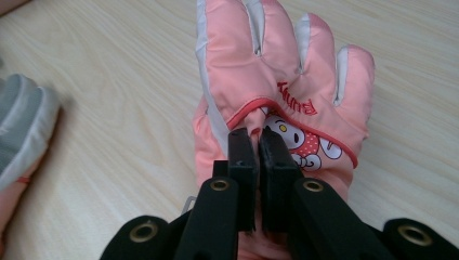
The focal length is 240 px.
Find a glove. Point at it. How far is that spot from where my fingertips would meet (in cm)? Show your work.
Where the fingertips would meet: pixel (247, 143), depth ≈ 11.2 cm
Glove: pixel (280, 86), depth ≈ 11.6 cm
Forward = object depth − fingertip depth = 11.6 − 11.2 = 0.4 cm
Right of the fingertips ≈ 1.7 cm
Down from the fingertips ≈ -2.8 cm
Total distance = √(forward² + right² + down²) = √(0.4² + 1.7² + (-2.8)²) = 3.3 cm
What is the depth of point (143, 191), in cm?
18.0
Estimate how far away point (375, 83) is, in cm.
19.3
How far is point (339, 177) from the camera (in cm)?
11.3
